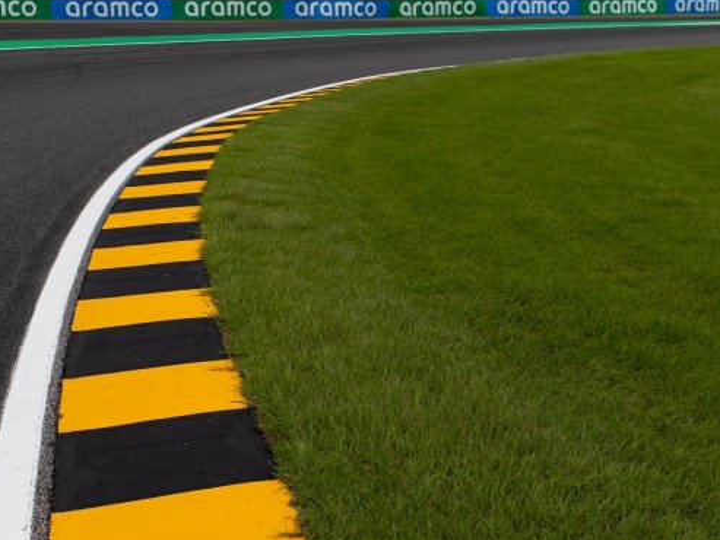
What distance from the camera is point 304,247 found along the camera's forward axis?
5.59m

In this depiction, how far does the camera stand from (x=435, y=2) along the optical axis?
41.3 meters

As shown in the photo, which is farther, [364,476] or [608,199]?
[608,199]

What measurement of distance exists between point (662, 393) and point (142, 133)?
24.1ft

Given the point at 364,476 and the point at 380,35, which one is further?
the point at 380,35

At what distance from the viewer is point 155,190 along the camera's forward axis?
7408mm

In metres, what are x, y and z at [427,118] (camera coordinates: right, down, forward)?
(0.61, -1.43, 11.05)

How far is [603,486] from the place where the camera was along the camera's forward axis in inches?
114

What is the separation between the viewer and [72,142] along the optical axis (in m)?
9.26

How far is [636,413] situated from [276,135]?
6.76 metres

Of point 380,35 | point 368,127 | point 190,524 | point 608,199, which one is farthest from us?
point 380,35

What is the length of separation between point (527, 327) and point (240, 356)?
1.13 metres

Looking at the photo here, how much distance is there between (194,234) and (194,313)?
151cm

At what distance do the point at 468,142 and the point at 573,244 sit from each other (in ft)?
12.3

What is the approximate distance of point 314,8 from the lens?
39390 mm

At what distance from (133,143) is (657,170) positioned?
4212mm

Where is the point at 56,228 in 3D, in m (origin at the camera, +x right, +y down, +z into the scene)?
(-1.68, -0.24, 6.07)

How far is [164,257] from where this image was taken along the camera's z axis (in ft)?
18.2

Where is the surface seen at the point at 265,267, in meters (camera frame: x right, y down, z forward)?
(-0.44, -0.01, 5.13)

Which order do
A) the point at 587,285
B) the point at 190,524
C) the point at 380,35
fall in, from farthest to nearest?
the point at 380,35 > the point at 587,285 > the point at 190,524

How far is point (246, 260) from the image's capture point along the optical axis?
5.27 meters

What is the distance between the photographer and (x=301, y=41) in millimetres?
23901
